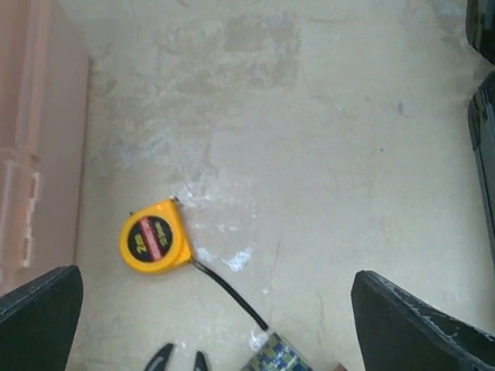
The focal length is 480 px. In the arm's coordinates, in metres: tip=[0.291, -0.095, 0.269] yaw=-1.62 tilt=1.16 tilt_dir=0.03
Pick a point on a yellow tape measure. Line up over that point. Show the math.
Yellow tape measure: pixel (153, 239)
Going straight down, the gripper lands at: (281, 325)
Offset right in the picture ~ -0.104 m
Offset up in the picture ~ 0.068 m
Picture right, in the arm's axes = (cos(yaw), sin(yaw)) = (cos(-1.62), sin(-1.62)) = (-0.049, -0.999)
Picture up, in the arm's axes = (-sin(yaw), cos(yaw)) = (0.999, -0.049)
Move = offset right * picture right + offset up * picture up = -0.104 * (-0.049, -0.999) + 0.068 * (0.999, -0.049) = (0.073, 0.101) m
Goal = tip + move = (0.291, -0.095) + (0.073, 0.101) = (0.364, 0.006) m
Length of the move = sqrt(0.073**2 + 0.101**2) = 0.125 m
Lined up already (within 0.02 m)? 0.125 >= 0.02, so no
